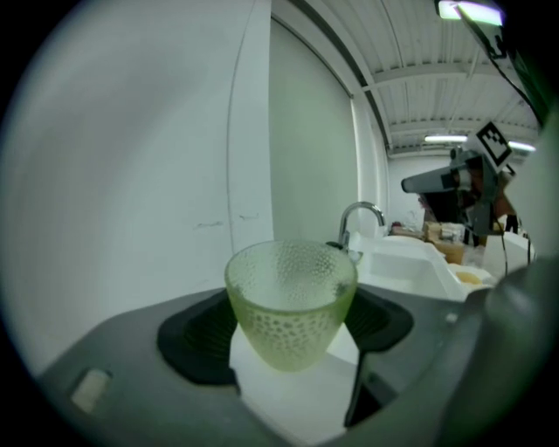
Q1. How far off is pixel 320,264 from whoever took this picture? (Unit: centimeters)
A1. 11.1

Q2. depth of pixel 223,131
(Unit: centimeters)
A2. 21.3

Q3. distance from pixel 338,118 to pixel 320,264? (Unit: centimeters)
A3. 137.9

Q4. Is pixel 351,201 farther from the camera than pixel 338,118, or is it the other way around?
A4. pixel 351,201

